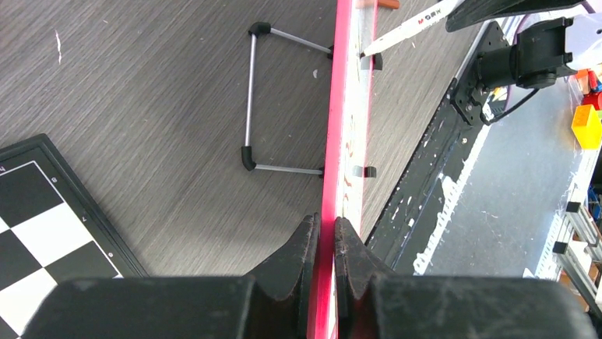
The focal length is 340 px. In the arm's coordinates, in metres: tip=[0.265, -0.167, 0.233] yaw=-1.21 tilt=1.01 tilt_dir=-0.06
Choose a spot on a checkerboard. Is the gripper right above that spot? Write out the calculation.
Checkerboard: pixel (62, 245)
Spot straight below the gripper: (204, 202)
Error right in the picture ~ -0.110 m
Error up in the picture ~ -0.030 m
Picture right, in the arm's axes = (cos(yaw), sin(yaw)) = (cos(-1.21), sin(-1.21)) = (0.353, -0.936)
Picture up, in the arm's axes = (-sin(yaw), cos(yaw)) = (0.936, 0.353)
Move = error right * picture right + error up * picture up = -0.110 * (0.353, -0.936) + (-0.030) * (0.936, 0.353) = (-0.067, 0.092) m
New position = tip + move = (0.265, -0.167) + (-0.067, 0.092) = (0.198, -0.075) m
Length of the move = sqrt((-0.067)**2 + 0.092**2) = 0.114 m
Lined up (within 0.02 m)? 0.114 >= 0.02, so no
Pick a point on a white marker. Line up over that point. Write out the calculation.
White marker: pixel (430, 17)
Spot straight below the gripper: (204, 202)
Error right in the picture ~ 0.085 m
Error up in the picture ~ 0.122 m
Picture right, in the arm's axes = (cos(yaw), sin(yaw)) = (cos(-1.21), sin(-1.21)) = (0.353, -0.936)
Picture up, in the arm's axes = (-sin(yaw), cos(yaw)) = (0.936, 0.353)
Move = error right * picture right + error up * picture up = 0.085 * (0.353, -0.936) + 0.122 * (0.936, 0.353) = (0.144, -0.036) m
New position = tip + move = (0.265, -0.167) + (0.144, -0.036) = (0.409, -0.203) m
Length of the move = sqrt(0.144**2 + (-0.036)**2) = 0.148 m
Already lined up (within 0.02 m)? 0.148 >= 0.02, so no
